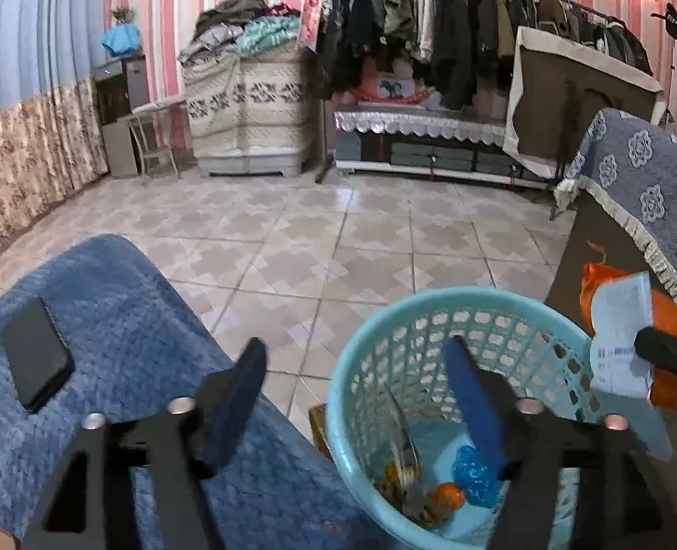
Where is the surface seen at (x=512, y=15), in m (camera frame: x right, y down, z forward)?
(0.900, -1.358, 1.088)

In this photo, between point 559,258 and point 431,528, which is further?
point 559,258

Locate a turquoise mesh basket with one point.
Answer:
(407, 305)

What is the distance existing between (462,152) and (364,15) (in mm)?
983

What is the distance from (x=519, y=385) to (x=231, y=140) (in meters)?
1.959

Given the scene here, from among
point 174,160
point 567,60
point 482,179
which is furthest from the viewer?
point 174,160

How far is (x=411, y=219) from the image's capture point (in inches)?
57.98

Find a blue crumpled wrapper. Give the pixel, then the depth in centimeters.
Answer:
[475,478], 31.4 centimeters

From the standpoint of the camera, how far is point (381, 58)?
1515 mm

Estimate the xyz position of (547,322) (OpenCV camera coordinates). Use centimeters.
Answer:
(20.3, 4.9, 26.5)

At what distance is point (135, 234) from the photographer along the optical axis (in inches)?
56.22

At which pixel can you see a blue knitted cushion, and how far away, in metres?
(146,326), 0.266 metres

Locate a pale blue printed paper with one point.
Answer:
[621,316]

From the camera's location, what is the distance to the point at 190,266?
1.199m

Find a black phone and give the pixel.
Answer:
(36, 352)

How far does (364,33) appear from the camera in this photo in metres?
1.306

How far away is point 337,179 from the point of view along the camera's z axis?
1.889m

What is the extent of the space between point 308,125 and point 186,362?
74.92 inches

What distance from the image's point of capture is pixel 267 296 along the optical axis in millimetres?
1052

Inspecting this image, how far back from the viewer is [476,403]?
0.083m

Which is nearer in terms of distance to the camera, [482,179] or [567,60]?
[567,60]

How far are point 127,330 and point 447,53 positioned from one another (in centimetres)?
172.4
